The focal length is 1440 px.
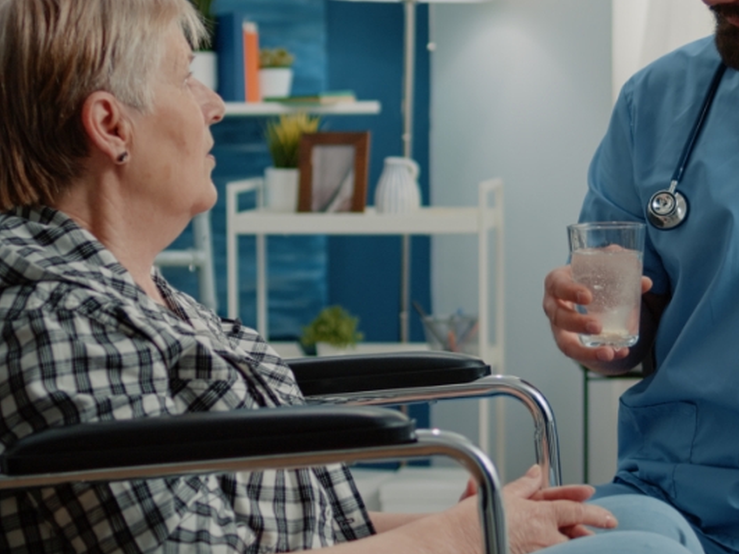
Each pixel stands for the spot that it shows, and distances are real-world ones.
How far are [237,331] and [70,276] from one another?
1.07 feet

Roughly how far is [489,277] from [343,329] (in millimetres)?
643

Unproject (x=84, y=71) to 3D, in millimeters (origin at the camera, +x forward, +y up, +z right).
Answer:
(1306, 186, -258)

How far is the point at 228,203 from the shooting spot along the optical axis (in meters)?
3.51

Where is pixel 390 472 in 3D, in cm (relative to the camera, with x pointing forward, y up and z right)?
(374, -50, 5)

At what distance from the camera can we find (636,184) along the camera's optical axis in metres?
1.84

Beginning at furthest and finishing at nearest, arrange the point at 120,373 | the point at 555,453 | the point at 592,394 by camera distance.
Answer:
the point at 592,394 > the point at 555,453 > the point at 120,373

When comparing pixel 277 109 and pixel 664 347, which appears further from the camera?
pixel 277 109

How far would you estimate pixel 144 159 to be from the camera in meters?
1.35

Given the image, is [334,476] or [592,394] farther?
[592,394]

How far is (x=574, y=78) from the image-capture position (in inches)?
138

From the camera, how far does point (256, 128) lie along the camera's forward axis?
3937 mm

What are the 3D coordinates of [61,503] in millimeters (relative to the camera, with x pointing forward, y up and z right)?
(1155, -177, -242)

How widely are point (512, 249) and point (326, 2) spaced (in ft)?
2.86

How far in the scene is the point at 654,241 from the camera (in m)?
1.79

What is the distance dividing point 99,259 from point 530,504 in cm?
45

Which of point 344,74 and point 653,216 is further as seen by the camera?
point 344,74

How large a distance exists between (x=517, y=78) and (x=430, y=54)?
43cm

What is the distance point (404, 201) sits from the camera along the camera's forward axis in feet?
11.4

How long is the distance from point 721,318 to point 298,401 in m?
0.56

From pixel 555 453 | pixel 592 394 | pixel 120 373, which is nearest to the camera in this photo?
pixel 120 373

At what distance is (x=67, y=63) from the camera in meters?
1.30

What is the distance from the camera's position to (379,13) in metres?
3.99
